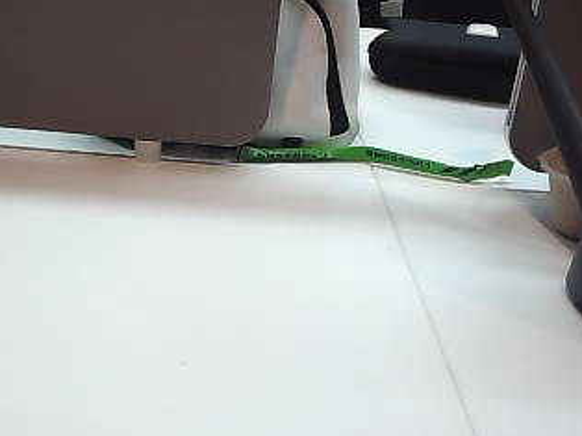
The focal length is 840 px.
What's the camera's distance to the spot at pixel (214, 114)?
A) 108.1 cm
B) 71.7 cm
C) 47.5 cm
B
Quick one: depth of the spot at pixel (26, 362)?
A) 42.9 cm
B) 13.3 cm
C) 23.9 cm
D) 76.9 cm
A
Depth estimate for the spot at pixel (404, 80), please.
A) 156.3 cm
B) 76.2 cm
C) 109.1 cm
C
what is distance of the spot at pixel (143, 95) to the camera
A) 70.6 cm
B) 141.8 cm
A
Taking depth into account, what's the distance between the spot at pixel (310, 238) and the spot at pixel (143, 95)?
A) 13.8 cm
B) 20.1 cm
B
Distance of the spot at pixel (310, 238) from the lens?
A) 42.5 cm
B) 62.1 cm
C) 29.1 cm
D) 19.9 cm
B
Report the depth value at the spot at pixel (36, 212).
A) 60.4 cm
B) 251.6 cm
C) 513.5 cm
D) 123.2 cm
A
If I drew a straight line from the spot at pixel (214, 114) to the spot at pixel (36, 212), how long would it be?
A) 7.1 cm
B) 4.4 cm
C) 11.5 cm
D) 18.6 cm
D
